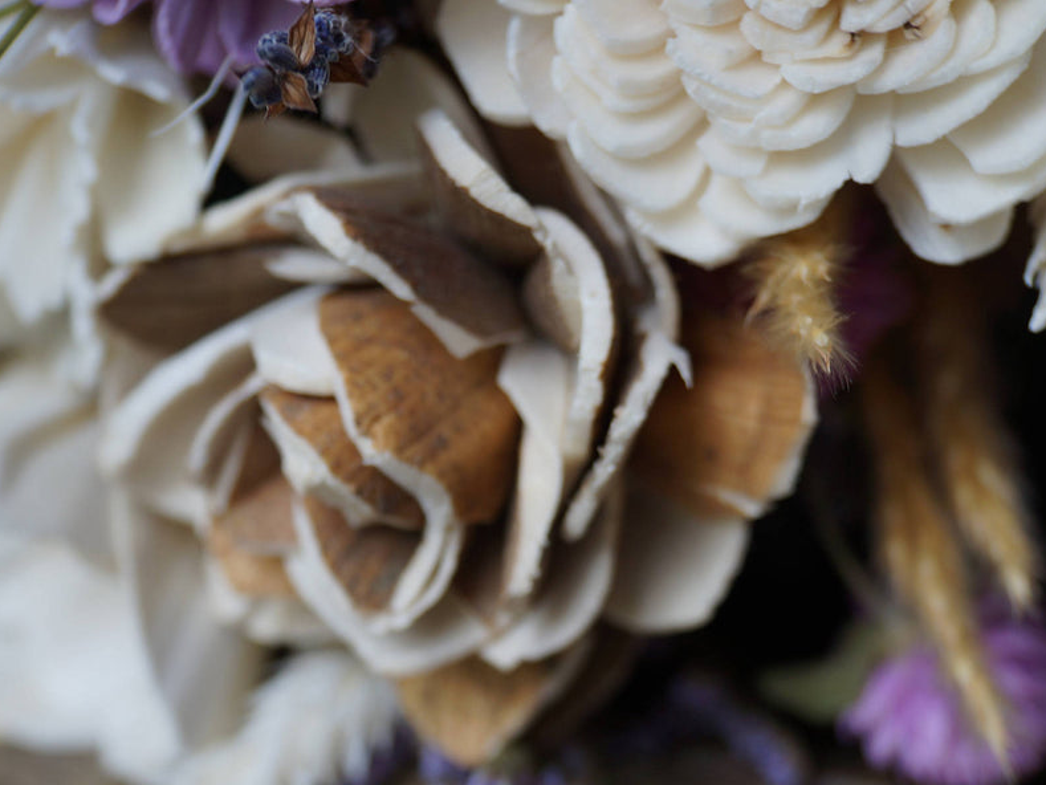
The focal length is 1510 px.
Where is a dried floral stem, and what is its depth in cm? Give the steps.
Position in the image: (927, 549)
Edge pixels: (869, 362), (1010, 780)
Size in pixels = √((1010 − 869)² + (780 − 362)²) = 441 px
Actual size ≈ 4.0 cm
Distance = focal length × actual size ÷ size in pixels = 1510 × 4.0 ÷ 441 = 13.7 cm
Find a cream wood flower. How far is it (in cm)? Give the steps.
Position in the image: (442, 424)
Edge pixels: (114, 356), (781, 493)
Size in pixels = √((781 − 114)² + (493 − 356)²) = 681 px
Actual size ≈ 5.5 cm
Distance = focal length × actual size ÷ size in pixels = 1510 × 5.5 ÷ 681 = 12.2 cm
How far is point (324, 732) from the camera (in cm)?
14.8
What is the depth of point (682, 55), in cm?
10.3
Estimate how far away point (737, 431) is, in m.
0.119
